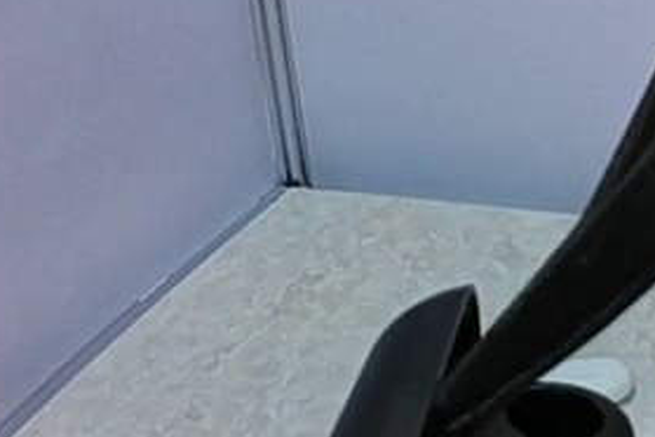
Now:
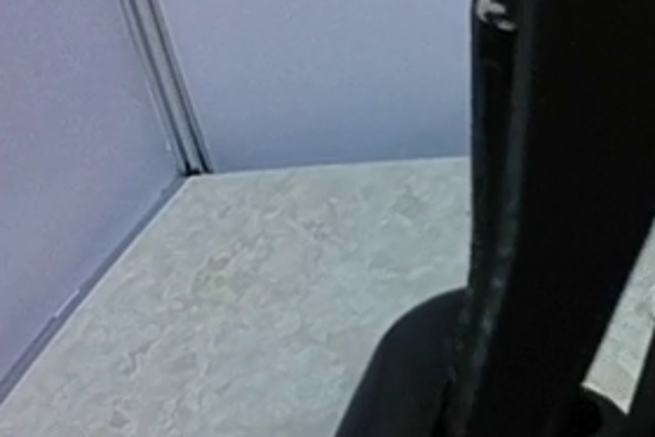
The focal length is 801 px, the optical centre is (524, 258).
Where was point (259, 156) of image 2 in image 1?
[361, 179]
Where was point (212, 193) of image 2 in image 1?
[312, 208]
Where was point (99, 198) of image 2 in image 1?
[201, 193]
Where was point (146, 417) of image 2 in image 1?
[223, 415]
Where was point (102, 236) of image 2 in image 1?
[197, 230]
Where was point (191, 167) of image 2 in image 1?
[292, 179]
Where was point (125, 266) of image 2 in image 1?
[217, 264]
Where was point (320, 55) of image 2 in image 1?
[439, 91]
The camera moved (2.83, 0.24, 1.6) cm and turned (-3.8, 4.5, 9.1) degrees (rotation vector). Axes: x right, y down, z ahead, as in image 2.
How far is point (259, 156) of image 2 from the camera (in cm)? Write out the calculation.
Match in image 1: (361, 179)
Lens distortion: too large to triangulate
Depth ~ 92.8 cm
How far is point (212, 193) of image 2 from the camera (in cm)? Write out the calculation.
Match in image 1: (312, 208)
Lens distortion: too large to triangulate
Depth ~ 83.0 cm
